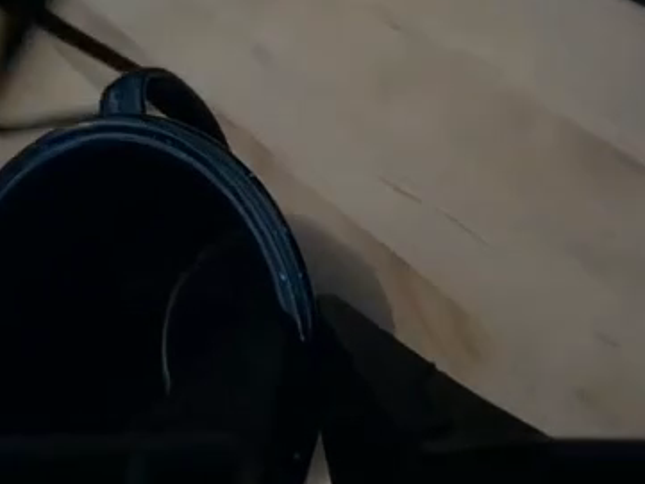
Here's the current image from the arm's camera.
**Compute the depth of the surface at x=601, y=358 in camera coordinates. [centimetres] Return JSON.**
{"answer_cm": 24.6}

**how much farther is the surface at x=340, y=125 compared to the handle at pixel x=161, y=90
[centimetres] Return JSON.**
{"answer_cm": 15.8}

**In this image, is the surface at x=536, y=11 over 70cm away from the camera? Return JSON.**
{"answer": false}

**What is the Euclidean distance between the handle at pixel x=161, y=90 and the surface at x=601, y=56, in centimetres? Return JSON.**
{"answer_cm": 20.2}

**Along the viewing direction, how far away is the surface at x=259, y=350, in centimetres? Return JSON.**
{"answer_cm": 8.0}

